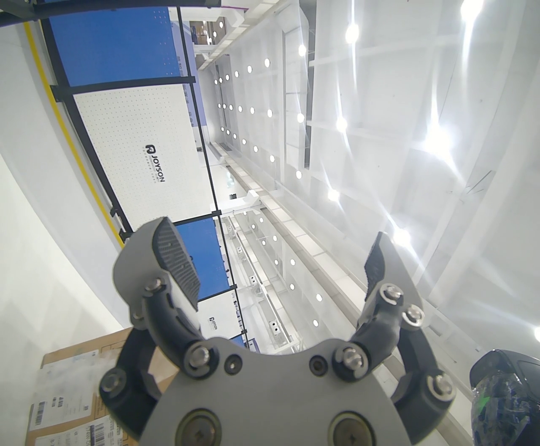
Tell me the distance from the camera to the labelled carton at [79, 379].
A) 0.28 meters
B) 0.13 meters
A) 0.28 meters
Which is the far one, the surface at [430, 128] or the surface at [298, 121]?
A) the surface at [298, 121]
B) the surface at [430, 128]
A) the surface at [298, 121]
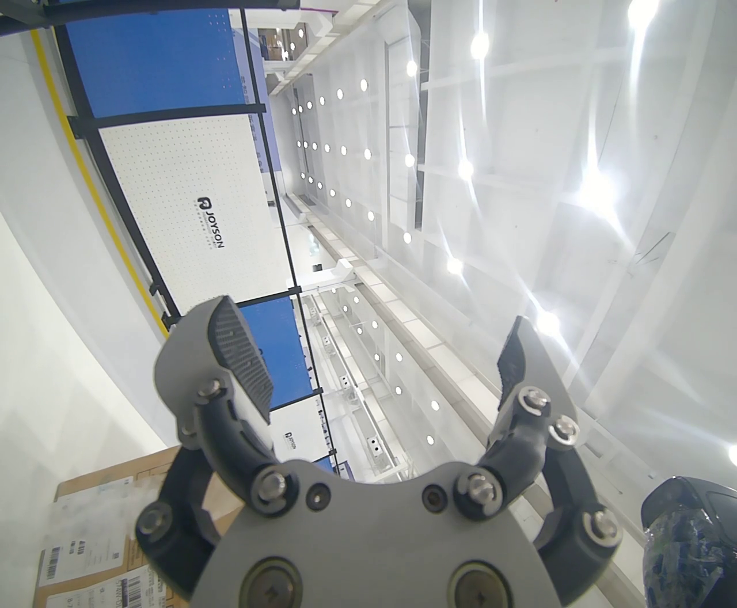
Tell me the distance from the camera to the surface at [132, 49].
A) 2.22 meters
B) 1.47 meters
B) 1.47 meters
Which is the far one, the labelled carton at [104, 518] or the surface at [394, 439]?
A) the labelled carton at [104, 518]
B) the surface at [394, 439]
B) the surface at [394, 439]
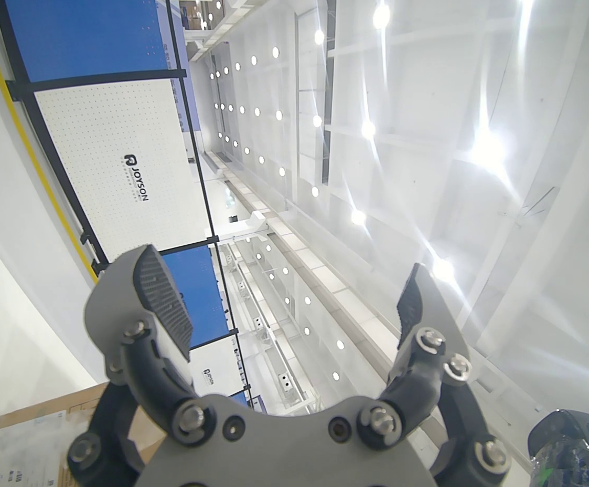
Tell me the distance from the camera to the labelled carton at [37, 448].
A) 0.26 meters
B) 0.40 meters
A) 0.26 meters
Which is the far one, the surface at [385, 244] or the surface at [512, 209]?
A) the surface at [385, 244]
B) the surface at [512, 209]
A) the surface at [385, 244]
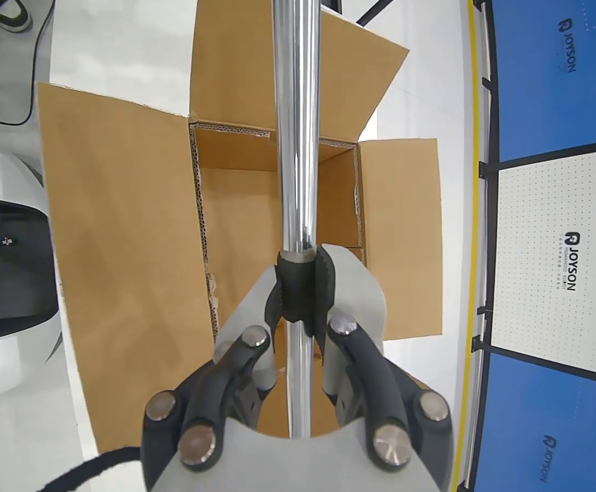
Tell me the distance from the camera to the chrome rod at [296, 129].
A) 0.10 meters
B) 0.17 meters
A) 0.10 meters
Which is the far one, the surface at [420, 152] or the open cardboard box at [115, 210]?
A) the surface at [420, 152]
B) the open cardboard box at [115, 210]
A) the surface at [420, 152]
